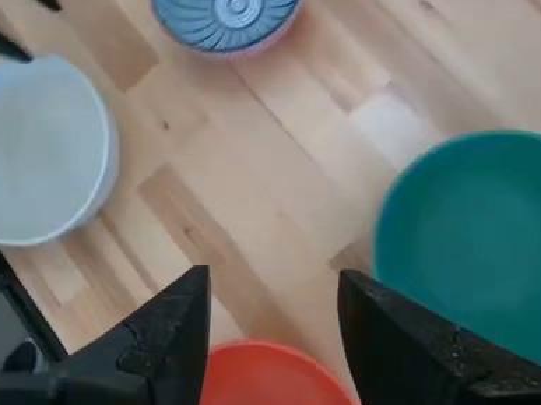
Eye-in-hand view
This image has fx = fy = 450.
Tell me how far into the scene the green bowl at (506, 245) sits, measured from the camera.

Roughly 33.9 cm

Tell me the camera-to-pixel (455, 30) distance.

Roughly 37.1 cm

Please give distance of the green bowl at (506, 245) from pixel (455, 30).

Roughly 17.2 cm

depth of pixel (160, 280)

Roughly 37.7 cm

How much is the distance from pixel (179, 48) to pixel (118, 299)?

Roughly 22.5 cm

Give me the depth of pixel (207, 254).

Roughly 37.5 cm

